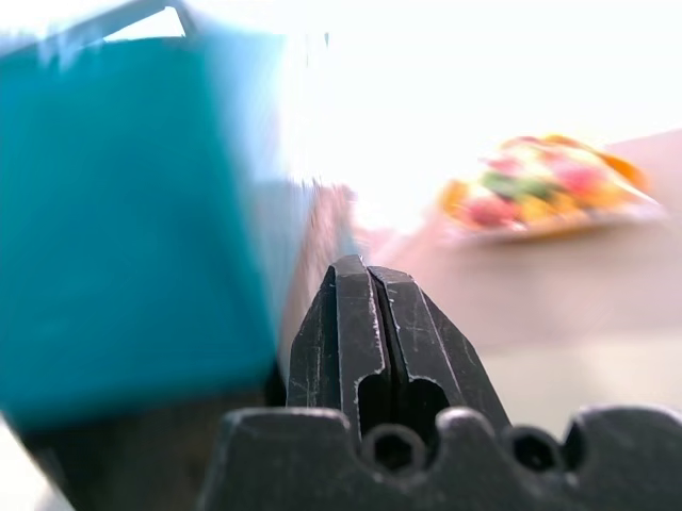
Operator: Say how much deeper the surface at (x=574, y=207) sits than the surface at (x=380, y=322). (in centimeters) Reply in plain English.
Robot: Something like 25.6 cm.
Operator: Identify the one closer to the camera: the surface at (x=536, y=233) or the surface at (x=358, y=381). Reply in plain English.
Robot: the surface at (x=358, y=381)
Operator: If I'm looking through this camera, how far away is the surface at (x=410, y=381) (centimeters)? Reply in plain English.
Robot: I'd say 6.2 cm.
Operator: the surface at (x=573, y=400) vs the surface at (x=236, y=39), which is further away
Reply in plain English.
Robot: Farther: the surface at (x=573, y=400)
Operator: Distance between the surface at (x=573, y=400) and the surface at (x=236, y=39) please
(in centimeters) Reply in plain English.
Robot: About 21.4 cm apart.
